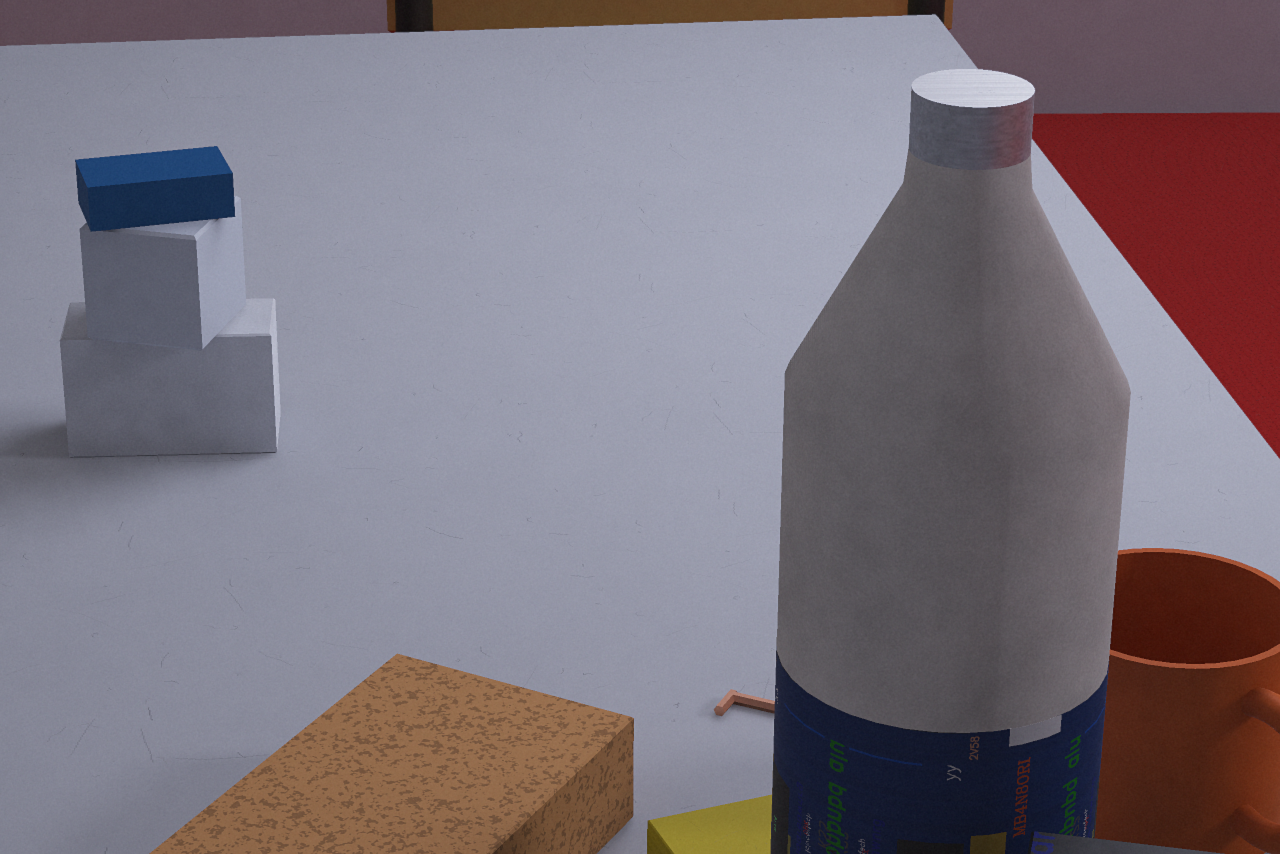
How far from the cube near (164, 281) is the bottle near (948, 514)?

about 0.56 meters

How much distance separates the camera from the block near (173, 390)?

about 1.25 meters

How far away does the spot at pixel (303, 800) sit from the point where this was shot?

about 0.94 meters

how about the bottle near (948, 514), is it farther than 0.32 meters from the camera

yes

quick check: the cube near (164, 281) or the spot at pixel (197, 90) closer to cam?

the cube near (164, 281)

